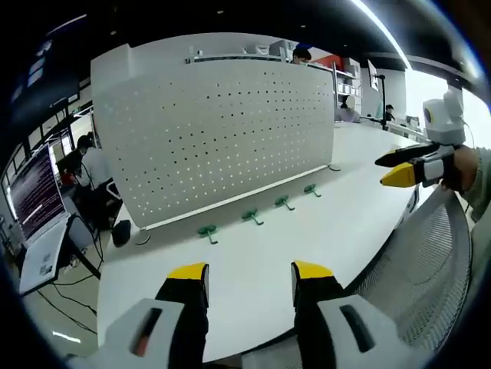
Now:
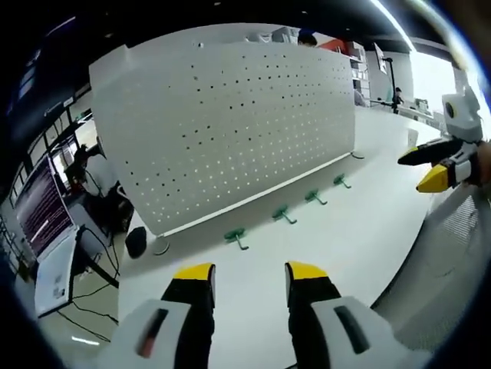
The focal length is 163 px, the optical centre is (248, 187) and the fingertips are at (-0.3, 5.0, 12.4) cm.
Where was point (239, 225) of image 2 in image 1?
[210, 222]
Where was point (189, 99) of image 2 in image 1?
[184, 107]
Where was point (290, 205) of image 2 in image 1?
[259, 209]
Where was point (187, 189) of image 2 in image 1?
[169, 188]
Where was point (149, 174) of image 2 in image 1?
[138, 171]
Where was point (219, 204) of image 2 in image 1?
[196, 204]
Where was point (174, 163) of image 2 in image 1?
[161, 164]
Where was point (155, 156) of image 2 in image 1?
[145, 156]
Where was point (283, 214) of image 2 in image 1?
[252, 216]
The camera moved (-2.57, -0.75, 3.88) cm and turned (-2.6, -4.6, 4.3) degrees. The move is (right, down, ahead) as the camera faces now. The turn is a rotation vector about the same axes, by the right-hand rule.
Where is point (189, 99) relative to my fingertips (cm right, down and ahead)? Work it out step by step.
Match in image 1: (184, 107)
Lens distortion: too large to triangulate
Depth ≈ 25.3 cm
Right of the camera ≈ -10.7 cm
Down from the camera ≈ -16.2 cm
Offset = (right, down, depth) - fingertips = (-10.7, -16.2, 25.3) - (-0.3, 5.0, 12.4) = (-10.4, -21.2, 12.9) cm
Between the fingers? no
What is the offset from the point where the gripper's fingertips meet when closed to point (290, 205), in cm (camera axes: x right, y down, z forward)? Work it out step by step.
Match in image 1: (259, 209)
Lens distortion: too large to triangulate
Depth ≈ 36.5 cm
Right of the camera ≈ 9.7 cm
Down from the camera ≈ 4.1 cm
Offset = (right, down, depth) - fingertips = (9.7, 4.1, 36.5) - (-0.3, 5.0, 12.4) = (10.0, -0.9, 24.1) cm
Between the fingers? no
